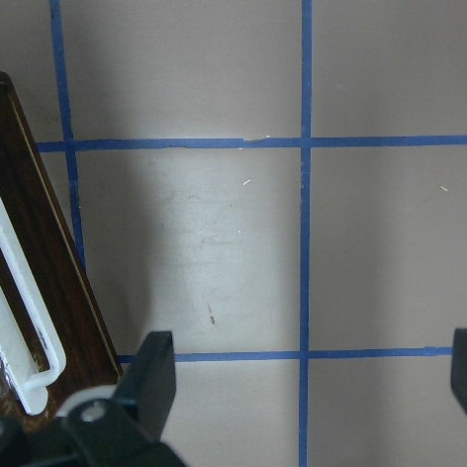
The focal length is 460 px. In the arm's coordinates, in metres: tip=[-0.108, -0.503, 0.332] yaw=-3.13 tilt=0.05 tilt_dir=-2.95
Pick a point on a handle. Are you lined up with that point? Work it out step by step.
Handle: at (30, 382)
Going straight down, the gripper lands at: (283, 202)
Gap right in the picture ≈ -0.193 m
Gap up in the picture ≈ -0.108 m
Picture right, in the arm's axes = (cos(yaw), sin(yaw)) = (cos(-3.13), sin(-3.13)) = (-1.000, -0.012)
Picture up, in the arm's axes = (-sin(yaw), cos(yaw)) = (0.012, -1.000)
Move = gap right · picture right + gap up · picture up = -0.193 · (-1.000, -0.012) + (-0.108) · (0.012, -1.000) = (0.192, 0.110) m
Target = tip + move = (-0.108, -0.503) + (0.192, 0.110) = (0.084, -0.393) m
Length of the move = √(0.192² + 0.110²) = 0.221 m
Lined up (within 0.02 m)? 0.221 ≥ 0.02, so no
